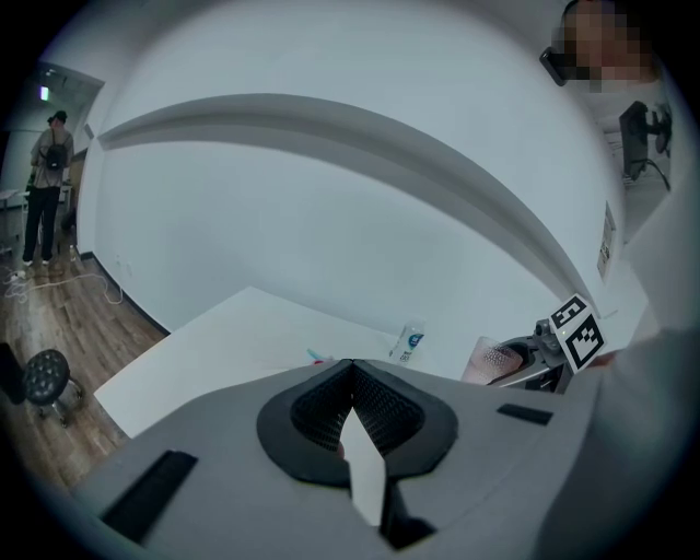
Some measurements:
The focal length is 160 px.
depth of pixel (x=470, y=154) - 38.9 centimeters
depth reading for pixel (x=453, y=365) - 77.3 centimeters
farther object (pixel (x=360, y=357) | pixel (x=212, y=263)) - pixel (x=212, y=263)
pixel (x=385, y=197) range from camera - 58.5 centimeters
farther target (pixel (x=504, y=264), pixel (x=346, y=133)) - pixel (x=504, y=264)
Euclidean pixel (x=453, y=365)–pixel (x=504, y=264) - 60.2 centimeters
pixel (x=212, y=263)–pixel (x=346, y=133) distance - 82.8 centimeters
